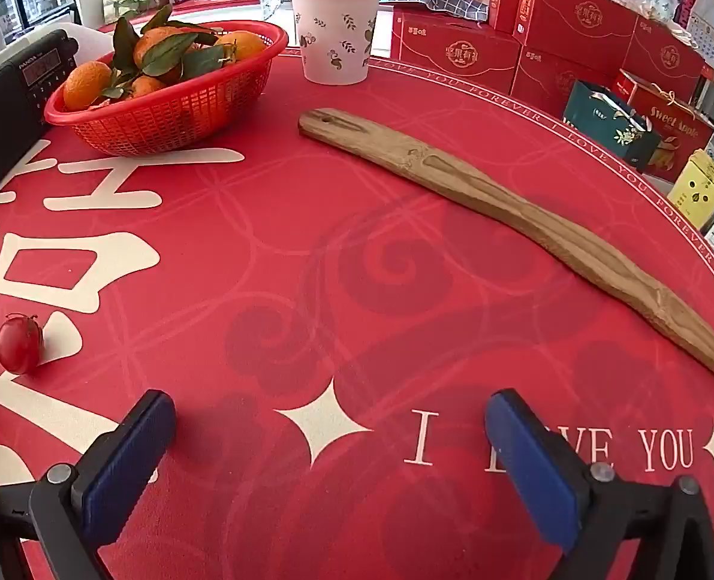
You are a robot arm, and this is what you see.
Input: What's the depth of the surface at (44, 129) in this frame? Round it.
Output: 22 cm.
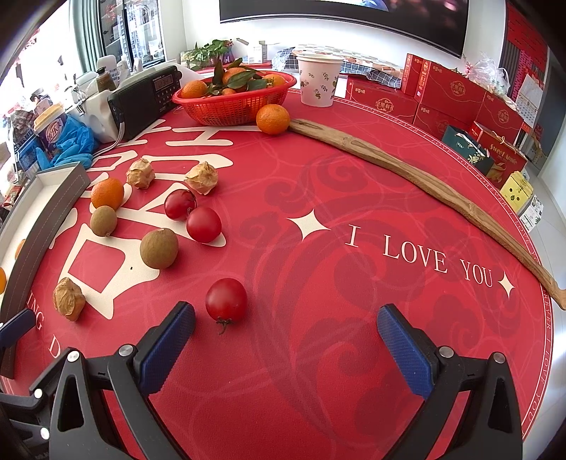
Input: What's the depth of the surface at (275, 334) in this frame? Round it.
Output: 11 cm.
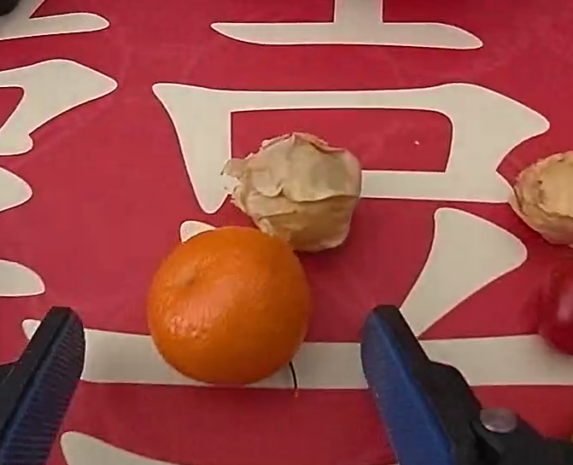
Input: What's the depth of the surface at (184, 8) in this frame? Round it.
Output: 19 cm.
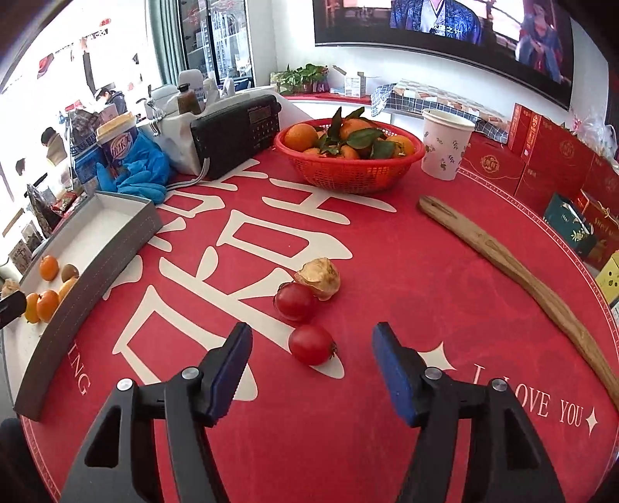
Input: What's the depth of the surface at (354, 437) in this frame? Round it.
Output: 10 cm.
